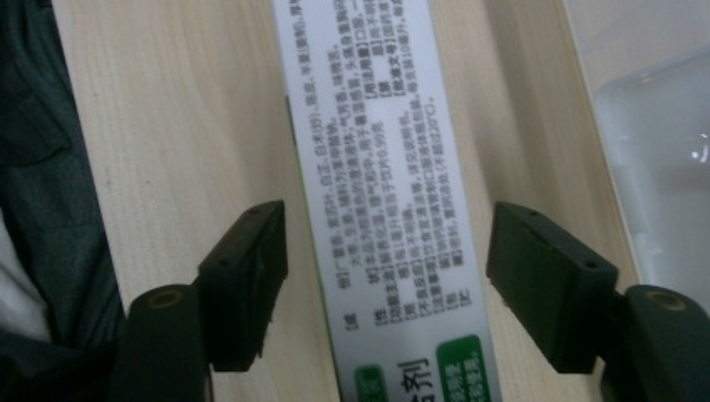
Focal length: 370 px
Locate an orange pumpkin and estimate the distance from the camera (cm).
not in this picture

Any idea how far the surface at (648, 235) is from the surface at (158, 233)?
21.2cm

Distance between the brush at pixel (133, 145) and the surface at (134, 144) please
brush not found

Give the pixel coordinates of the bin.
(660, 168)

